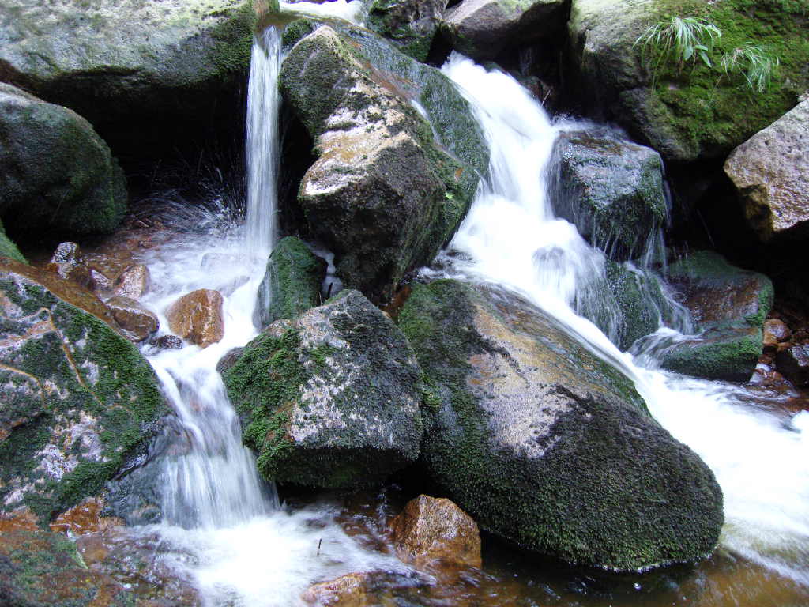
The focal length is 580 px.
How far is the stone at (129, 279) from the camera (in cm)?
468.4
